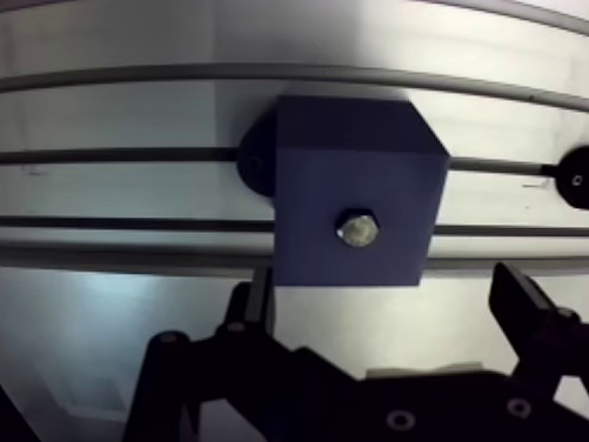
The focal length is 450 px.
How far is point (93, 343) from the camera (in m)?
0.33
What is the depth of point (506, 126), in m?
0.25
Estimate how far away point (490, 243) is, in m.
0.30
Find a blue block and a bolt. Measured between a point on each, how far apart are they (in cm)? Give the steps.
Blue block: pixel (361, 155), depth ≈ 18.4 cm
Bolt: pixel (356, 226), depth ≈ 19.8 cm
Difference in the image plane ≈ 2.9 cm
Depth difference = 19.8 - 18.4 = 1.4 cm
Total distance = √(difference in the image plane² + depth difference²) = √(2.9² + 1.4²) = 3.2 cm
